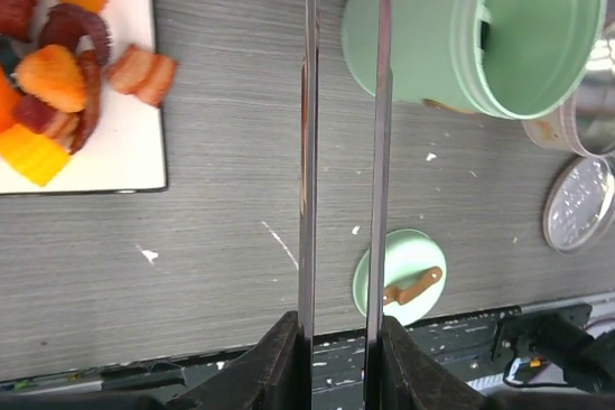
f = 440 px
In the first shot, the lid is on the right.
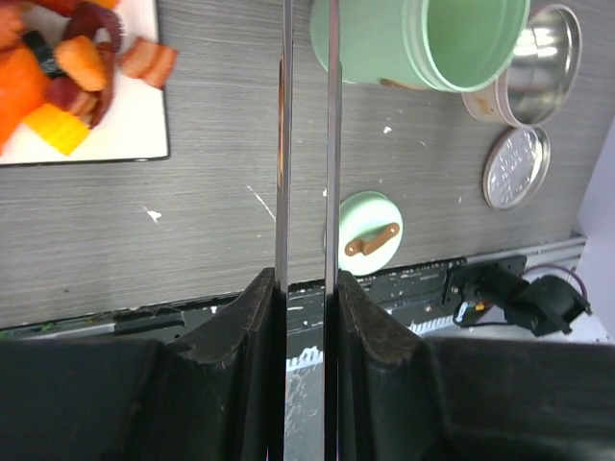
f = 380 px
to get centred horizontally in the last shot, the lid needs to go left.
